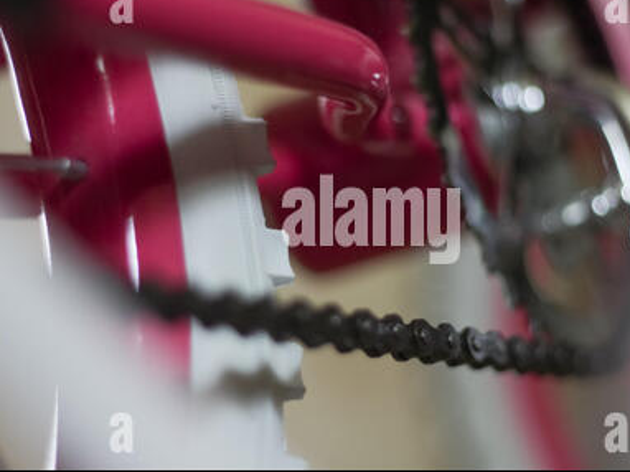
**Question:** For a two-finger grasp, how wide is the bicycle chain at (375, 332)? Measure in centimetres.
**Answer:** About 1.0 centimetres.

